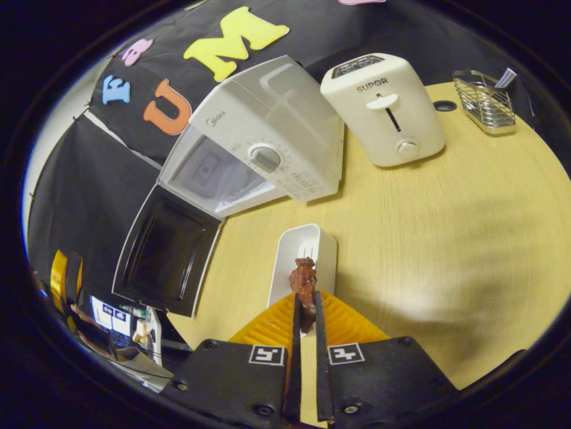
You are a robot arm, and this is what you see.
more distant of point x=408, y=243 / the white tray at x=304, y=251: the white tray at x=304, y=251
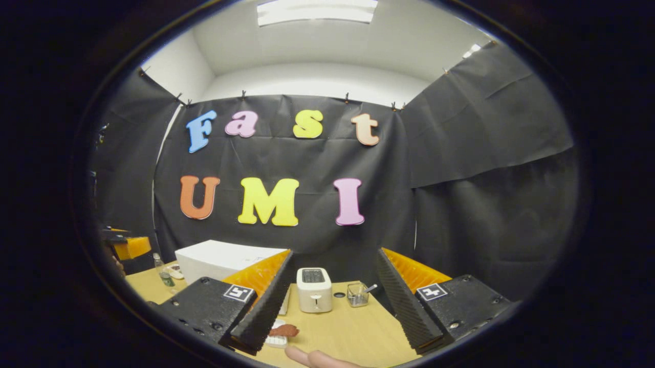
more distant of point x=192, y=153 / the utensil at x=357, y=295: point x=192, y=153
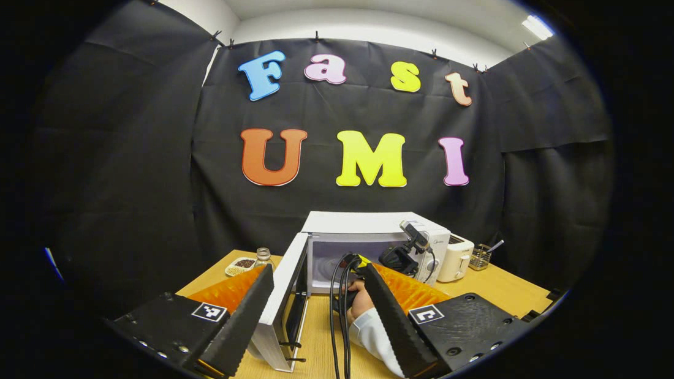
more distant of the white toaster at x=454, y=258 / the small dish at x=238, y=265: the small dish
